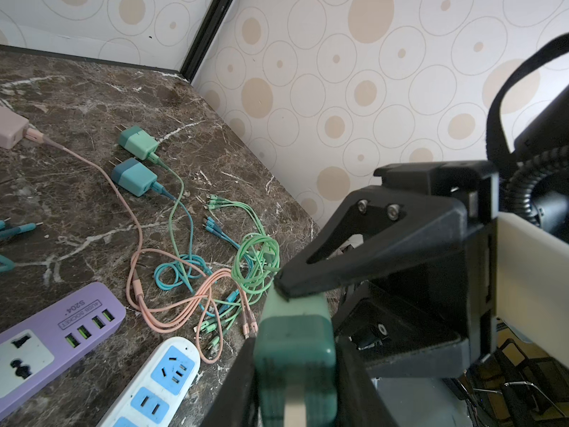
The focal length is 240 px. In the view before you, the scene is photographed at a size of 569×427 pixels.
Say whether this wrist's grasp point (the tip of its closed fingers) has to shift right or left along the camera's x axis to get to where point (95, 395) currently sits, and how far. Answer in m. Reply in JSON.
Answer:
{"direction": "left", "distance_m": 0.182}

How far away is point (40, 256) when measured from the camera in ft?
0.88

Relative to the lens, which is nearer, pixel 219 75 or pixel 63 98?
pixel 63 98

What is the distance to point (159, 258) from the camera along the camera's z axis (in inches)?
13.79

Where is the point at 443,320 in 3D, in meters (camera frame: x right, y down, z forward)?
(0.082, 0.052, 0.119)

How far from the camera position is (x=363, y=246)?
0.10m

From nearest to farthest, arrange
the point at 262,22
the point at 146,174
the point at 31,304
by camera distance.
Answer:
the point at 31,304
the point at 146,174
the point at 262,22

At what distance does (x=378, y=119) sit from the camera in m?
0.63

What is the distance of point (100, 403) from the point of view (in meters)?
0.23

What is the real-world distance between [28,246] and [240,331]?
26.4 centimetres

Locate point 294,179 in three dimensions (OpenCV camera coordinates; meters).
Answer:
(0.036, -0.103, 0.780)

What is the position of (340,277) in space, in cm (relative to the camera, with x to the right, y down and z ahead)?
(2.3, 2.4, 9.6)

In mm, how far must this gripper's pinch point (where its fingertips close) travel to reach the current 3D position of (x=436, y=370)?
72

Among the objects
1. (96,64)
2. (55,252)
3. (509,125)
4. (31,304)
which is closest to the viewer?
(31,304)

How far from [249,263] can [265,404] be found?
0.37m

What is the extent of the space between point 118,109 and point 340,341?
54.9cm

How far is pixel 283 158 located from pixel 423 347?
0.70 m

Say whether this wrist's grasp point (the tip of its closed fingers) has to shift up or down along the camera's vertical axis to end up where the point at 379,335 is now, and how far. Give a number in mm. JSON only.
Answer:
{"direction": "down", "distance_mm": 18}

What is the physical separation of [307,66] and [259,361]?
0.71 m

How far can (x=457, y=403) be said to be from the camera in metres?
0.67

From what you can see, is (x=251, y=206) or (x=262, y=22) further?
(x=262, y=22)

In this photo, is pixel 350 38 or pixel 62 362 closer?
pixel 62 362

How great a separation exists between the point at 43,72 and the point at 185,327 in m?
0.44

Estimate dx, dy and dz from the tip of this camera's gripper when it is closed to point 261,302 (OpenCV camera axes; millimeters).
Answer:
(-43, 94, 327)

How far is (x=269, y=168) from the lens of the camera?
2.607 ft

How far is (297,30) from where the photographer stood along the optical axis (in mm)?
623

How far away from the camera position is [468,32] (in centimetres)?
50.8
